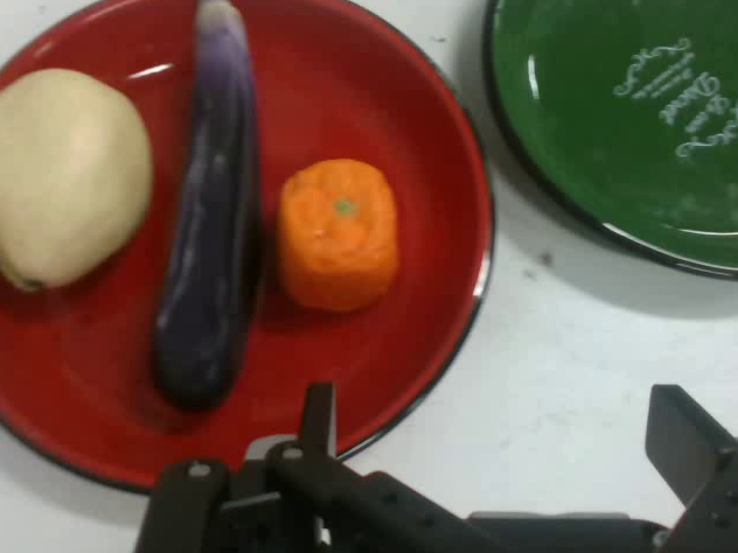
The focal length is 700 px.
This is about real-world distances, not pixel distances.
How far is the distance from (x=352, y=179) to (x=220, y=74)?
0.078 metres

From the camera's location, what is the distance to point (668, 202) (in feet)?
1.131

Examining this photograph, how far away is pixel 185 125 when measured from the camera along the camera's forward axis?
0.352 meters

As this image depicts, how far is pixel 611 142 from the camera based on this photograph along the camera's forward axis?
0.354m

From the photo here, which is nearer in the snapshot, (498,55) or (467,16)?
(498,55)

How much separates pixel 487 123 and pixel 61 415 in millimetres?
240

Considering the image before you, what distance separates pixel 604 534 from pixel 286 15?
0.994 ft

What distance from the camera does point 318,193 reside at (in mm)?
283

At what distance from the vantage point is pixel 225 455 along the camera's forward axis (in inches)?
11.86

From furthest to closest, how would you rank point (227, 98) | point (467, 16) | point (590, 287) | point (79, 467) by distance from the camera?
1. point (467, 16)
2. point (590, 287)
3. point (227, 98)
4. point (79, 467)

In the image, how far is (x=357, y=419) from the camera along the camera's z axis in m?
0.280

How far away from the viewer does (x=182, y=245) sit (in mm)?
288

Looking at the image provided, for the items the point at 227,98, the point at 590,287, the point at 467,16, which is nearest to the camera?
the point at 227,98

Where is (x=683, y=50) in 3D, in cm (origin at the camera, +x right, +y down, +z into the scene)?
(16.4, -11.8, 37.2)

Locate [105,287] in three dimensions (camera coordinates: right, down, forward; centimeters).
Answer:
(-12.1, 0.5, 32.6)

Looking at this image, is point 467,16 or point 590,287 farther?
point 467,16

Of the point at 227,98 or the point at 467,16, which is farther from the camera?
the point at 467,16

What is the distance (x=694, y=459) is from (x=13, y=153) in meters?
0.257

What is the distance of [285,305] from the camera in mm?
324

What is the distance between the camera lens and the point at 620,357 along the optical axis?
323mm

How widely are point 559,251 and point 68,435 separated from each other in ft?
0.760

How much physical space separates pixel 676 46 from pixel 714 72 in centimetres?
2.4

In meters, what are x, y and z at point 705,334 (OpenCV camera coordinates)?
(0.155, 0.027, 0.327)
